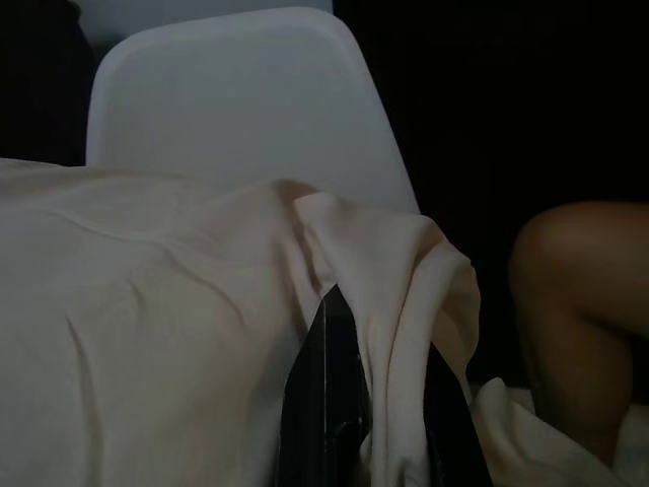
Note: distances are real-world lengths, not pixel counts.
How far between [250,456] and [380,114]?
0.320 m

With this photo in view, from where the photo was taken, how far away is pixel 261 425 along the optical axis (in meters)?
0.081

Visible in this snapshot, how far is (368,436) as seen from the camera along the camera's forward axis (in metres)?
0.065

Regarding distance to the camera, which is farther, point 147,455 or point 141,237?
point 141,237

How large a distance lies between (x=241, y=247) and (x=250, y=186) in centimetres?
2.8

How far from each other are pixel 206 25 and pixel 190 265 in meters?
0.328

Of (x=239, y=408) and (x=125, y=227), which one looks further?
(x=125, y=227)

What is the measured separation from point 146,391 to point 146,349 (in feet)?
0.039

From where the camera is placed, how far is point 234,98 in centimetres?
37.7

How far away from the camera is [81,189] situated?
16.1 centimetres

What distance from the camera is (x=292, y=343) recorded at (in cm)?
9.9

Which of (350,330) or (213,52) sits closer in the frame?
(350,330)

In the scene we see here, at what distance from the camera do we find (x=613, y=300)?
392mm

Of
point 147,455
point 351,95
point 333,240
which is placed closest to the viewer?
point 147,455

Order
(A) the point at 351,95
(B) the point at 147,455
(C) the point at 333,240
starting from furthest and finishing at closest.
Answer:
(A) the point at 351,95
(C) the point at 333,240
(B) the point at 147,455

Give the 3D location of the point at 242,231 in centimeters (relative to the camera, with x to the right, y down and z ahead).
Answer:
(-2.5, -0.2, 12.6)

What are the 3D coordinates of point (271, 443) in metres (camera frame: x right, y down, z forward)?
(-0.010, 0.038, 0.077)

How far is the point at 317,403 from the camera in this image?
6.6 centimetres

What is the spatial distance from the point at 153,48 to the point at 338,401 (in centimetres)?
40.0

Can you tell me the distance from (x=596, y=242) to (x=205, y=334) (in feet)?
1.341

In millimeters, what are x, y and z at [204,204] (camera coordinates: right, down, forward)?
(-41, -12, 140)

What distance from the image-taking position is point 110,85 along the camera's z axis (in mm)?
376

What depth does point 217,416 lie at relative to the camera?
83 millimetres
